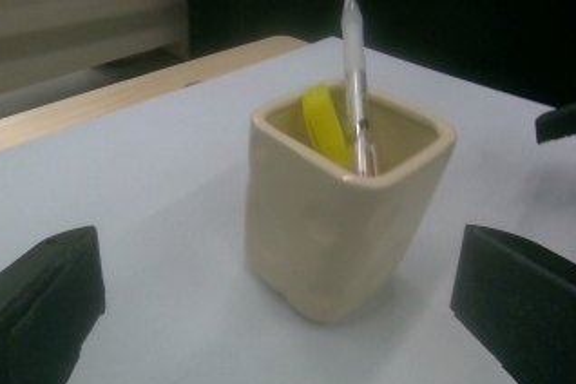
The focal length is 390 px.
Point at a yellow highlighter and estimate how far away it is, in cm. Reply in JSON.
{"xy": [323, 124], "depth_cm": 20.0}
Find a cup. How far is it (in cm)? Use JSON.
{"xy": [330, 220], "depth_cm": 17.3}
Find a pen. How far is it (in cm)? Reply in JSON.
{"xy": [357, 131], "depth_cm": 21.1}
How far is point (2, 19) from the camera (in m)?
1.232
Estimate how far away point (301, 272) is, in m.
0.207
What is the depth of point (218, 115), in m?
0.411
